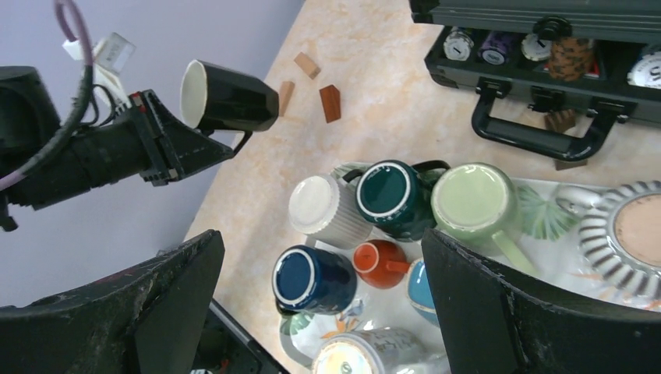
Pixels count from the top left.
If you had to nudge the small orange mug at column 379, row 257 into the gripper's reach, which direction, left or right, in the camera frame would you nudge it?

left

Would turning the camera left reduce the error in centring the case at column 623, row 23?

no

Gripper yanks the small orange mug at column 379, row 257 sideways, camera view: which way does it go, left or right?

left

